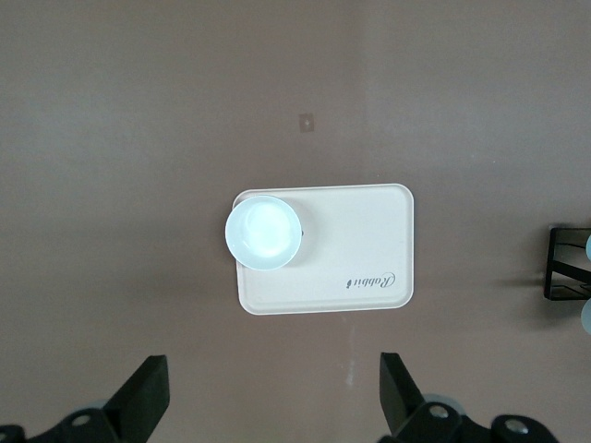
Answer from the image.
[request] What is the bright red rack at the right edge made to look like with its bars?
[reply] The rack-like object at the right edge is black, not red.
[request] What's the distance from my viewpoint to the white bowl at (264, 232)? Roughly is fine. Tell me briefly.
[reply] The white bowl at (264, 232) is at a depth of 23 inches.
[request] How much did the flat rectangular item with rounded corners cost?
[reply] Can't tell from the photo.
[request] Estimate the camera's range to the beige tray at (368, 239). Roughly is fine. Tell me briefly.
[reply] Along the camera's viewing axis, the beige tray at (368, 239) is 24 inches out.
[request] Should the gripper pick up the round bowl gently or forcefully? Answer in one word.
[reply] Gently
